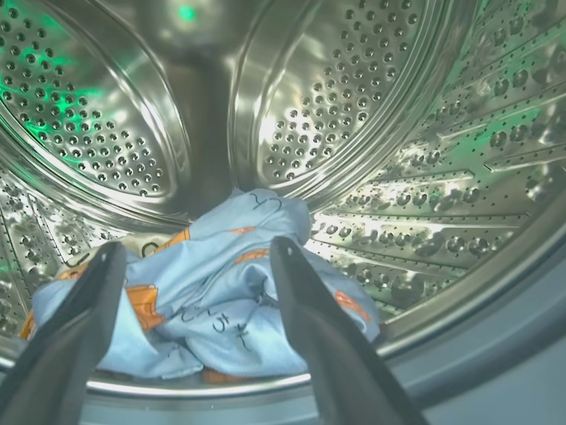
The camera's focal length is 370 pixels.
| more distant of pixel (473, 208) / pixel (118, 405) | pixel (473, 208) |
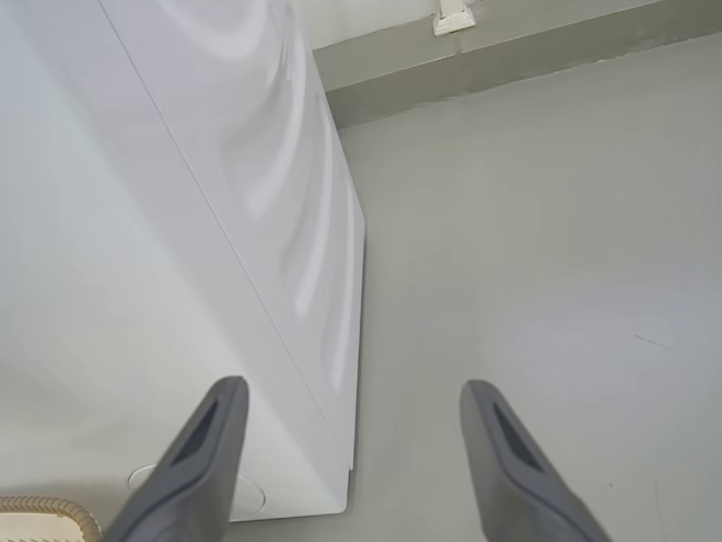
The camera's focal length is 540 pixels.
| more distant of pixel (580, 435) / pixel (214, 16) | pixel (580, 435) |
